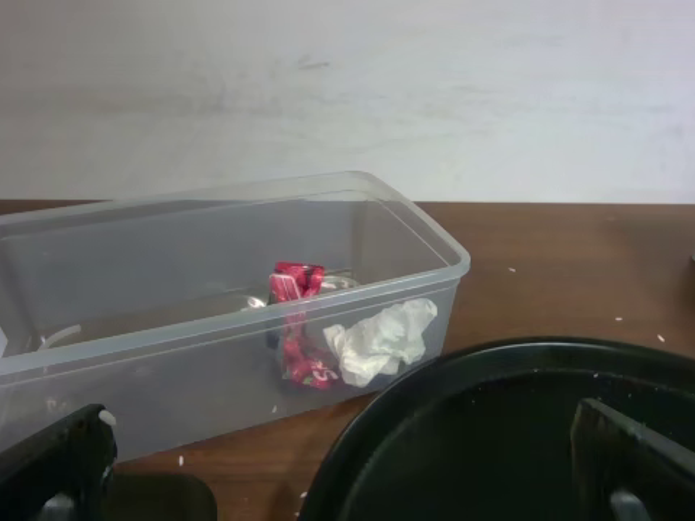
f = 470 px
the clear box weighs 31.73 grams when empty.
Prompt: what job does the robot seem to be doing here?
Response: it looks like it's clearing up bits of trash into a container.

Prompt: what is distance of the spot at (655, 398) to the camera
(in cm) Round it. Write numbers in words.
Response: thirty-two centimetres

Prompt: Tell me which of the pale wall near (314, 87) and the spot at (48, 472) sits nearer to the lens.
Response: the spot at (48, 472)

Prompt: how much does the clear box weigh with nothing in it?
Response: it weighs 31.73 grams when empty.

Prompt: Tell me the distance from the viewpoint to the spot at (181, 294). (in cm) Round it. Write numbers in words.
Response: forty-two centimetres

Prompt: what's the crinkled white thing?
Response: a crumpled tissue or piece of paper

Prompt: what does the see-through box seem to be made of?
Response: clear plastic

